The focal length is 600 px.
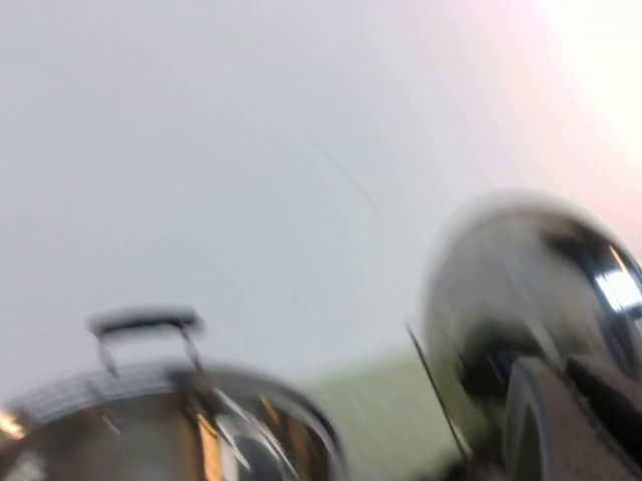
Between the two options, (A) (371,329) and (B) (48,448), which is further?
(A) (371,329)

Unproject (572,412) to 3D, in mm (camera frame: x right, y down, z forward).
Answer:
(37, 24, 88)

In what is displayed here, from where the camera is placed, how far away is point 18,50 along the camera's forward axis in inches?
18.77

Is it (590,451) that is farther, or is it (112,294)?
(112,294)

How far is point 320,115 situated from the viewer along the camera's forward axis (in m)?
0.625

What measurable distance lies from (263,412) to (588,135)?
0.583 meters

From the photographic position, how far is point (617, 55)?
2.569 ft

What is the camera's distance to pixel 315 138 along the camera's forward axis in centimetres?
62.8

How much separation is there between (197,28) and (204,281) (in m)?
0.241

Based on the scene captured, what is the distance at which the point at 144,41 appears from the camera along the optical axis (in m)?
0.521

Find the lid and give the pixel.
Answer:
(522, 282)

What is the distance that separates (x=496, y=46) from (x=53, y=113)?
478 mm

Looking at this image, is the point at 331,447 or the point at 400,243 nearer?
the point at 331,447

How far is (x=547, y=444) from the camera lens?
0.082 meters

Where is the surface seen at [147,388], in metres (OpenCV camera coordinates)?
(-0.130, 0.107, 0.467)

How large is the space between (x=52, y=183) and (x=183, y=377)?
0.202 metres

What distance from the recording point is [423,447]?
0.623m

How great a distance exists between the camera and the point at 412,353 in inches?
29.81
